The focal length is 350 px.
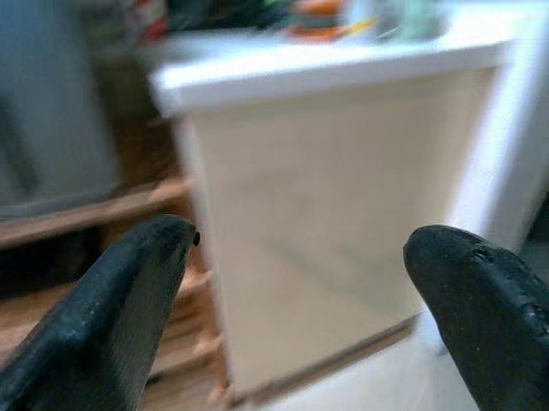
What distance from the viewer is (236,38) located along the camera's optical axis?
82.0 cm

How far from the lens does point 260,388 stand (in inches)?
32.20

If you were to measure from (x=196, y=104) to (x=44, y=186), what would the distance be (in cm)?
21.6

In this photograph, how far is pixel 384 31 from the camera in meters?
0.652

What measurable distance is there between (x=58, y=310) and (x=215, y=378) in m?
0.850

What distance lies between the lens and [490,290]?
6.9cm

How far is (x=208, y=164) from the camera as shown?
1.535 ft

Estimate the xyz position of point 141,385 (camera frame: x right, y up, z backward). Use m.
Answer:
(-0.030, -0.041, -0.076)

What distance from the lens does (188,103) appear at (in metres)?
0.412

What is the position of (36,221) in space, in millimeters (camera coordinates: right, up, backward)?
(-304, -25, -440)

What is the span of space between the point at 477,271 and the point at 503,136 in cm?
69.4

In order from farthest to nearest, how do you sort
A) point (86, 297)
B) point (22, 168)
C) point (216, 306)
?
point (216, 306) > point (22, 168) > point (86, 297)

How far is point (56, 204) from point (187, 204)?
16.7 centimetres

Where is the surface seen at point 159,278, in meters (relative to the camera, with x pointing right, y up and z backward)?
(-0.026, -0.018, -0.079)

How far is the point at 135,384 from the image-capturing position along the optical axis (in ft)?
0.234

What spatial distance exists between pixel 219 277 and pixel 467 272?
0.533m

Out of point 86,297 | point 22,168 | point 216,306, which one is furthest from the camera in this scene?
point 216,306

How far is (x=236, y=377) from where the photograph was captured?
761 millimetres

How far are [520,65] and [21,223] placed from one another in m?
0.793

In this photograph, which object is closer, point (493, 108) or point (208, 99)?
point (208, 99)

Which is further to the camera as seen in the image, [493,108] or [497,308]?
[493,108]

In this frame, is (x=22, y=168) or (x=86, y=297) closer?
(x=86, y=297)

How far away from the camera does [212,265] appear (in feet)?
1.835
